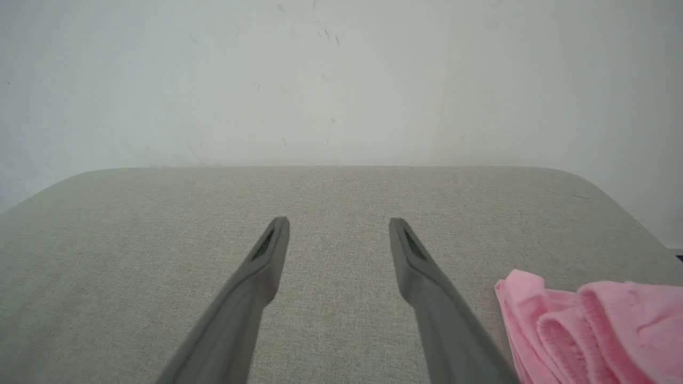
Looking at this photo, what's the depth of the spot at pixel [474, 43]? I need it in m. Reply in plain English.
In this image, the depth of the spot at pixel [474, 43] is roughly 0.449 m.
How far off is the spot at pixel [160, 81] from whoever took this picture? I need it in m. Reply in plain English.
The distance from the camera to the spot at pixel [160, 81] is 0.594 m.
the depth at the spot at pixel [211, 204]? I need it in m. Reply in plain English.
Along the camera's viewing axis, the spot at pixel [211, 204] is 0.382 m out.
Not the pixel distance, the real one: how far is the spot at pixel [559, 291] from the spot at pixel [256, 88]? I need it in m. Reply in plain English.
The direct distance between the spot at pixel [559, 291] and the spot at pixel [256, 88] works out to 0.605 m.
distance from camera to the spot at pixel [382, 271]? I need it in m. Reply in plain English.
The distance from the camera to the spot at pixel [382, 271] comes out to 0.259 m.
